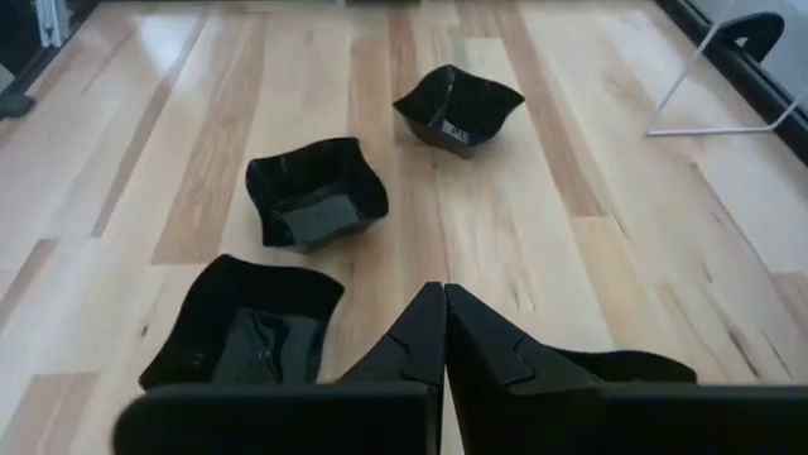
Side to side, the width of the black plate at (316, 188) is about 3.6 inches.
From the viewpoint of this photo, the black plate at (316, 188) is 12.9 inches away.
